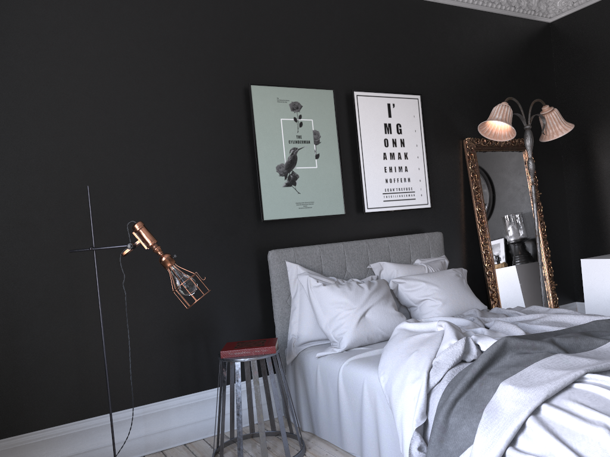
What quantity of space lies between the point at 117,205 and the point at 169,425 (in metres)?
1.57

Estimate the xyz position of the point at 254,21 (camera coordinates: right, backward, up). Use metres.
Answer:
(-0.40, -4.17, 1.72)

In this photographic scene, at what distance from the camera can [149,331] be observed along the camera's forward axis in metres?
3.67

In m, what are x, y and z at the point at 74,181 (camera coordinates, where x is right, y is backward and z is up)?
(-1.52, -3.48, 0.38)

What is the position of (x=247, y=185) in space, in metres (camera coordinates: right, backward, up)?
(-0.44, -4.08, 0.42)

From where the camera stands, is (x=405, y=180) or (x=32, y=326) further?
(x=405, y=180)

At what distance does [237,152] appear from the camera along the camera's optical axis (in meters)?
4.05

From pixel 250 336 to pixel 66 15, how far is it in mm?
2573

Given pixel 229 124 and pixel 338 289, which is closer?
pixel 338 289

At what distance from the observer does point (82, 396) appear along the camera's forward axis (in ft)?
11.3

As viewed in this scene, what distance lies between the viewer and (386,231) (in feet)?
15.5

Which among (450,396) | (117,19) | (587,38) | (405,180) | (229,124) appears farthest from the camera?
(587,38)

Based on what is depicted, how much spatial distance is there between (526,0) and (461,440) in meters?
5.21

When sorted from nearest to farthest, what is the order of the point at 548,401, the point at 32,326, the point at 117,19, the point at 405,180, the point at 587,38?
the point at 548,401 → the point at 32,326 → the point at 117,19 → the point at 405,180 → the point at 587,38

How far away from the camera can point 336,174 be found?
444 cm

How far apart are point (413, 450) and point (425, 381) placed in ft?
1.21

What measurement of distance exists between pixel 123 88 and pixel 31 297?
1523 mm

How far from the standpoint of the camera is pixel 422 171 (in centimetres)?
490

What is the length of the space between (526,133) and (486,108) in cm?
84

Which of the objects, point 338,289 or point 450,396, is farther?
point 338,289

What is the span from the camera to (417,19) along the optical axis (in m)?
5.02

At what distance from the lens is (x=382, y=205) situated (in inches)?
183

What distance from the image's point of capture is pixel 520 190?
18.2 ft
